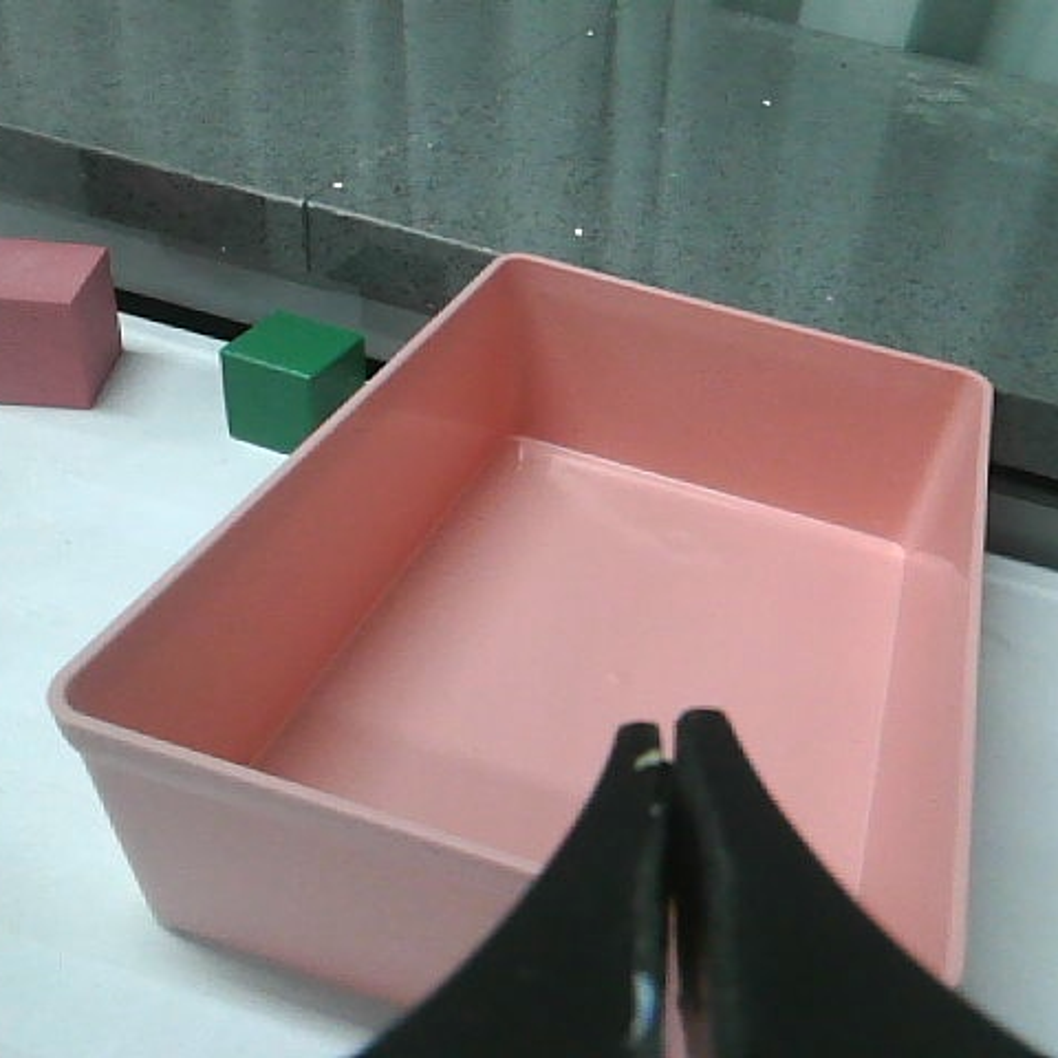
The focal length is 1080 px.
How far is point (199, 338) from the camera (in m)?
0.609
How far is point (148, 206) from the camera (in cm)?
56.6
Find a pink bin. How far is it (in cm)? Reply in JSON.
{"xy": [616, 501], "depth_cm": 53.8}
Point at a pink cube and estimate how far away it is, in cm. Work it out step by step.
Pixel: (42, 318)
Edges: (44, 241), (44, 404)
Span in the image = 404 - 241 = 163 px
Actual span ≈ 8.1 cm
Distance = focal length · actual span / span in the image = 1080 · 8.1 / 163 = 53.7 cm
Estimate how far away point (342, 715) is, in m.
0.405
